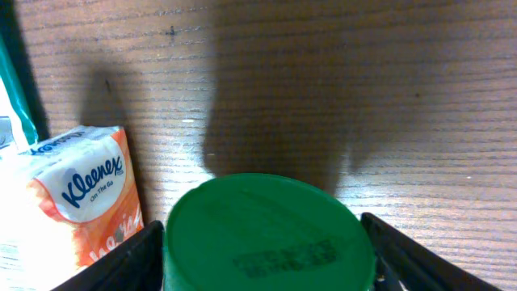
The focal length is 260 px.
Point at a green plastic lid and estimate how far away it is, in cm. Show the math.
Location: (262, 234)
Endpoints: (166, 232), (364, 232)
Apparent size = 364 − 166 = 198 px
Physical size ≈ 6.0 cm
Distance from the camera = focal length × physical size / apparent size = 260 × 6.0 / 198 = 7.9 cm
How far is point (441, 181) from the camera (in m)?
0.11
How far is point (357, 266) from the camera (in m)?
0.07
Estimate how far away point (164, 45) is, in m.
0.10
